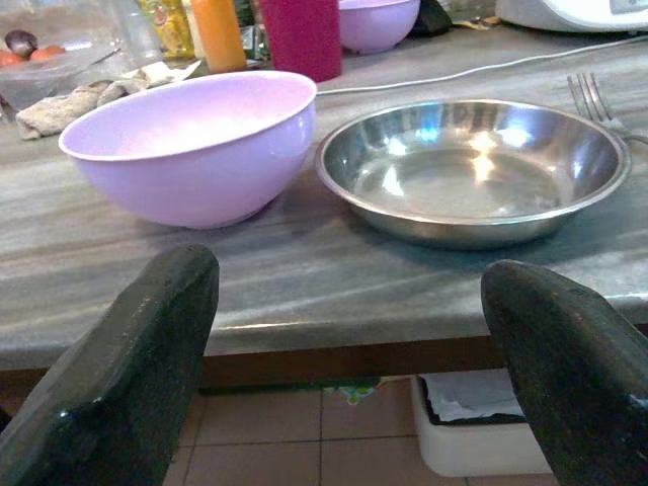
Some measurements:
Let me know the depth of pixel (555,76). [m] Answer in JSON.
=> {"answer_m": 0.399}
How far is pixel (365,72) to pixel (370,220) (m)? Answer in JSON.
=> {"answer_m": 0.367}
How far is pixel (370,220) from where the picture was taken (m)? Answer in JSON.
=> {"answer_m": 0.197}
